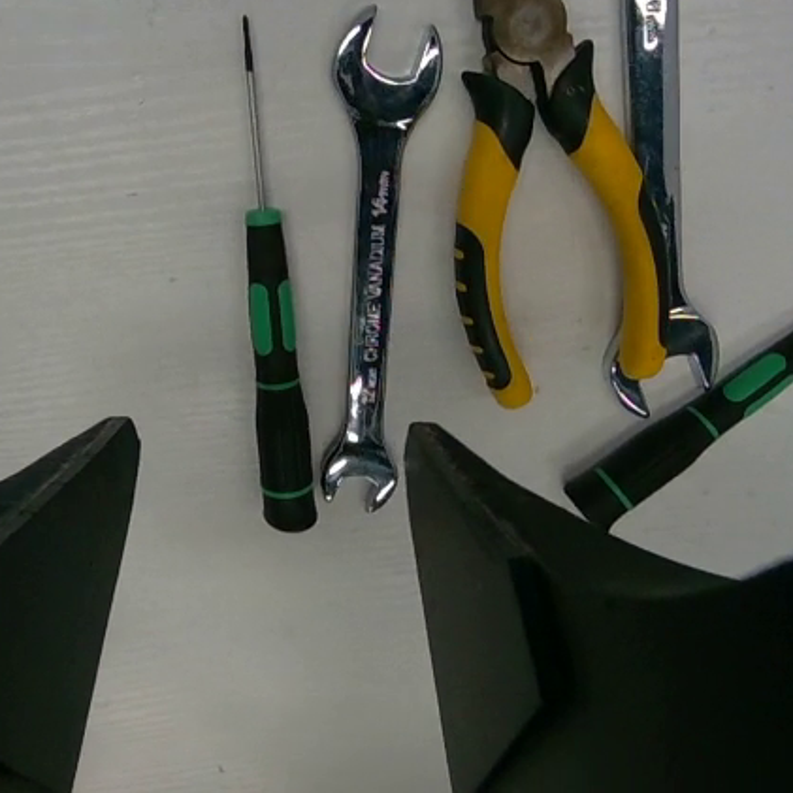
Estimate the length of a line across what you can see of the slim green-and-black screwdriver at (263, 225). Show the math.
True size ≈ 14.6 cm
Edge pixels: (244, 17), (292, 531)
Size in pixels = √((292 − 244)² + (531 − 17)²) = 516 px
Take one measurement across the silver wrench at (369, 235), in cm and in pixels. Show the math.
True size ≈ 12.3 cm
Edge pixels: (342, 483), (387, 75)
Size in pixels = √((387 − 342)² + (483 − 75)²) = 410 px
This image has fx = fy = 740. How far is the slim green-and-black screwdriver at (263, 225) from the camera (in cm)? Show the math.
Depth = focal length × true size ÷ size in pixels = 740 × 14.6 ÷ 516 = 20.9 cm
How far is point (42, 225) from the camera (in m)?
0.202
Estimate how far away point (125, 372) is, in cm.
22.0
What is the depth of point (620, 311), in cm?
22.4
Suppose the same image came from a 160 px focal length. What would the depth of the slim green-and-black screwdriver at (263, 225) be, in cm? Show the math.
Depth = focal length × true size ÷ size in pixels = 160 × 14.6 ÷ 516 = 4.5 cm
